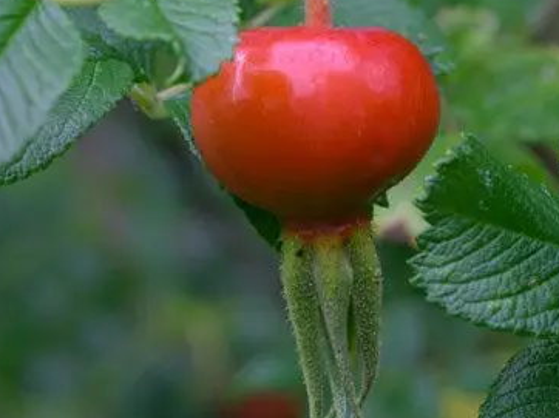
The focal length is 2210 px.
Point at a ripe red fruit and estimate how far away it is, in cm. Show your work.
Location: (315, 119)
Edge pixels: (195, 141), (439, 101)
Size in the image = √((439 − 195)² + (141 − 101)²) = 247 px
True size ≈ 2.5 cm
Depth = focal length × true size ÷ size in the image = 2210 × 2.5 ÷ 247 = 22.4 cm
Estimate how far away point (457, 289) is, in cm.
21.7
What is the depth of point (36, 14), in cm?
20.8
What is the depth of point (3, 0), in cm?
20.9
